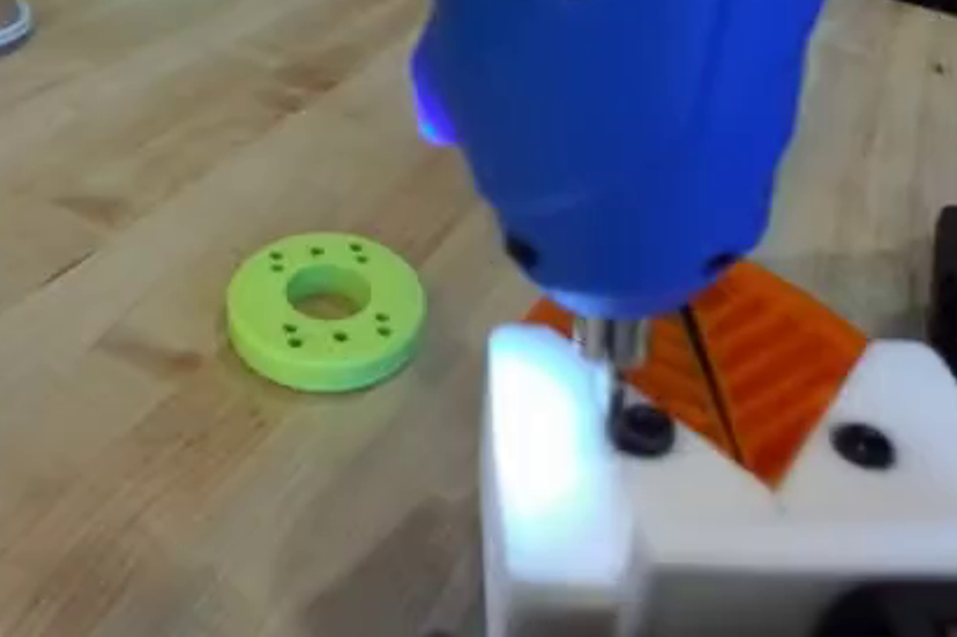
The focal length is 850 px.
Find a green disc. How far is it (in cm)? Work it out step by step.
Pixel: (323, 355)
Opposite edges: (227, 312), (423, 312)
Size in pixels = 423 - 227 = 196 px
Real size ≈ 8.6 cm
Depth = focal length * real size / size in pixels = 850 * 8.6 / 196 = 37.3 cm
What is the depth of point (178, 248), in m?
0.424
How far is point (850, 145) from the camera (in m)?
0.596
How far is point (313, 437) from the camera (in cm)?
34.4
